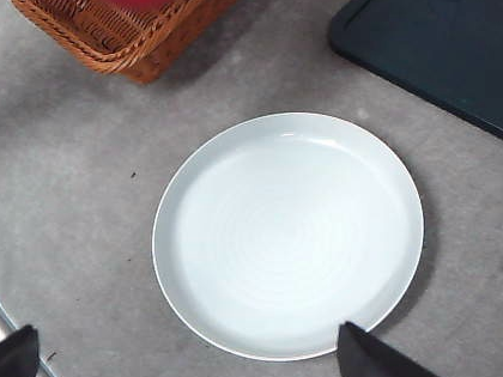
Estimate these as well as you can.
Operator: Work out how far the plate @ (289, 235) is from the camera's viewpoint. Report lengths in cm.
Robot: 38.4 cm
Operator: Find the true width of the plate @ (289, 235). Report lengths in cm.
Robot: 18.6 cm
